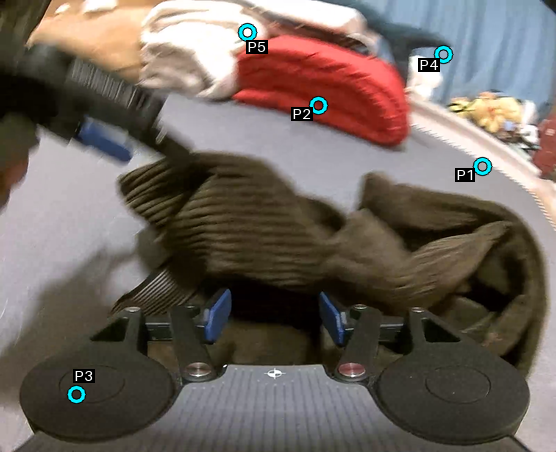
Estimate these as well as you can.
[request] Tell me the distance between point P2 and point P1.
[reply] 83.1 centimetres
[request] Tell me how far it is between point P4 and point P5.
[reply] 150.1 centimetres
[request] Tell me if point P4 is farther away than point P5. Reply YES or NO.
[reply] YES
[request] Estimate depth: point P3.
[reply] 3.9 centimetres
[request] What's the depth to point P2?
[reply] 78.2 centimetres
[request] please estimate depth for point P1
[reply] 89.3 centimetres
